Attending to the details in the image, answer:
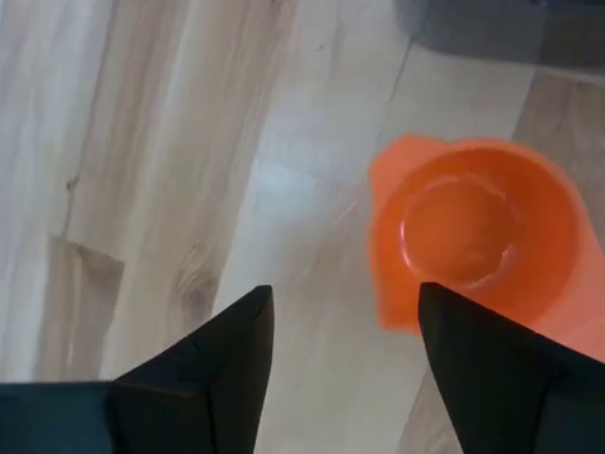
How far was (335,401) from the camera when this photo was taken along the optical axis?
0.520 ft

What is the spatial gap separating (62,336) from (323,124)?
0.15m

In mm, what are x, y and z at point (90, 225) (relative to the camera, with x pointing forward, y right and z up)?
(178, -93, 1)

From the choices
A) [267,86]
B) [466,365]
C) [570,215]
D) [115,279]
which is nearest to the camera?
[466,365]

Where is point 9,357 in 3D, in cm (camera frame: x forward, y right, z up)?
(19.4, -14.0, -6.2)

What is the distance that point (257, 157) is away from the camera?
0.520 feet

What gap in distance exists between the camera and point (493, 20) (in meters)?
0.14

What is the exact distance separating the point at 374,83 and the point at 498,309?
89mm

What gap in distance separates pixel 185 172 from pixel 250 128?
0.03 meters

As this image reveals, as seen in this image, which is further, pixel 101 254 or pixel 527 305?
pixel 101 254

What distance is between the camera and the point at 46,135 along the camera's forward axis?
0.18m

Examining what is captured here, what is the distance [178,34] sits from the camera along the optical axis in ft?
0.53

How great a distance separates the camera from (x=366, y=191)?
150 mm

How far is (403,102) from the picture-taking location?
0.476 feet

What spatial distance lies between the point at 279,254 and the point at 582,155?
0.364 feet

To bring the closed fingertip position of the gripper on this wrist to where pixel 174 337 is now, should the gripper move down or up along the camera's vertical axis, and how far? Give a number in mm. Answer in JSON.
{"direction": "down", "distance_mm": 26}

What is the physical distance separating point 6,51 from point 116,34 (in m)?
0.06

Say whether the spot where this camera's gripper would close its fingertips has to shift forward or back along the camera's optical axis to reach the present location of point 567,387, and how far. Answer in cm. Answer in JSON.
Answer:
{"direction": "back", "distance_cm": 5.4}

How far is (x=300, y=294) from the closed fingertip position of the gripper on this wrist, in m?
0.05

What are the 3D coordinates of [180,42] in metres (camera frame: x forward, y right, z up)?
(0.162, -0.048, 0.073)

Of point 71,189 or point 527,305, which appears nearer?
point 527,305

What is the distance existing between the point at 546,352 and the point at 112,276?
16.6 centimetres

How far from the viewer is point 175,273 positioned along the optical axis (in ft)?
0.56

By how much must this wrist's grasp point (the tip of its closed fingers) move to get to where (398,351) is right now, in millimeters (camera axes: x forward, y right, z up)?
(43, 25, -26)

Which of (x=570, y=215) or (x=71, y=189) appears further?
(x=71, y=189)

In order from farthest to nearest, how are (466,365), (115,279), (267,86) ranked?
1. (115,279)
2. (267,86)
3. (466,365)

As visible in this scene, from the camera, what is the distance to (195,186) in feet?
0.54
